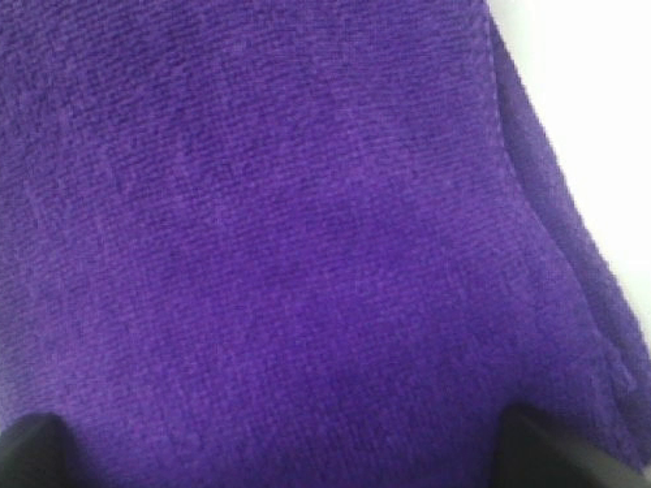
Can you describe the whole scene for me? A purple, softly textured cloth fills most of the view, with what looks like a folded layer along its right side. A plain white surface shows at the right edge. Dark, blurry gripper fingers poke in at the two bottom corners.
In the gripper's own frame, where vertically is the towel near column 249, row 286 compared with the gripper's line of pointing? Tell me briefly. Target offset 34 millimetres up.
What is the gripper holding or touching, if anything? Possibly the purple cloth; contact isn't clear.
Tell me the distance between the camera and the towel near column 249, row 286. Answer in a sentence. The camera is 108 millimetres from the towel near column 249, row 286.
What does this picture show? It shows a close-up of a purple, towel-like cloth on a white surface, with dark gripper tips at the bottom corners.
